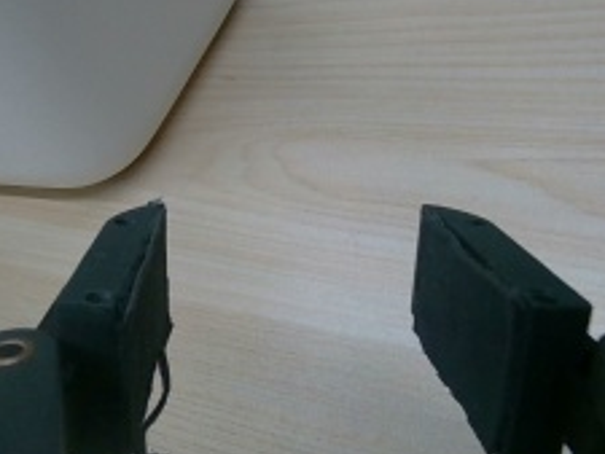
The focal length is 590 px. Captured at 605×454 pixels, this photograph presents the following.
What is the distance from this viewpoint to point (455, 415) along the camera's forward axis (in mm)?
147

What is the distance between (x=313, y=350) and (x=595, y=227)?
0.285ft

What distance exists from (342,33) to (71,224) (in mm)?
141

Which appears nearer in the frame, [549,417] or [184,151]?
[549,417]

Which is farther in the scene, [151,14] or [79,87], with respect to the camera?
[151,14]

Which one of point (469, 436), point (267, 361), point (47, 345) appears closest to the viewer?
point (47, 345)

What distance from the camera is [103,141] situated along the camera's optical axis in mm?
201

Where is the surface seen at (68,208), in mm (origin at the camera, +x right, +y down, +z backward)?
(-93, -7, -223)

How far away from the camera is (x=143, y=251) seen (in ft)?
0.275

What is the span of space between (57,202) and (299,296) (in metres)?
0.113

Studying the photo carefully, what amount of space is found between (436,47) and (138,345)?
0.198 meters

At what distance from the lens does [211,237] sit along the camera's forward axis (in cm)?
19.8

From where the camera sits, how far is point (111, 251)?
0.274 feet

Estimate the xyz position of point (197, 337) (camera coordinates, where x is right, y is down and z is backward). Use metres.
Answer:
(-0.032, 0.033, -0.175)

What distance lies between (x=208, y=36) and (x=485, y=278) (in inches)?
8.09

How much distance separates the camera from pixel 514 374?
0.076m

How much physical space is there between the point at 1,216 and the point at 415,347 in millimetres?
172

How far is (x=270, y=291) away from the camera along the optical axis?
0.180 m

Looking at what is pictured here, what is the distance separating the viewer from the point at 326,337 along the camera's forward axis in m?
0.167

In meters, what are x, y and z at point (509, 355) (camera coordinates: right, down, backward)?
(0.025, 0.016, -0.075)

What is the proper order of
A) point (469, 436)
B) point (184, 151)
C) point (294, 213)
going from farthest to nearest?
point (184, 151) > point (294, 213) > point (469, 436)

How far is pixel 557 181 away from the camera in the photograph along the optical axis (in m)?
0.185

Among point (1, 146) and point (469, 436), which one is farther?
point (1, 146)
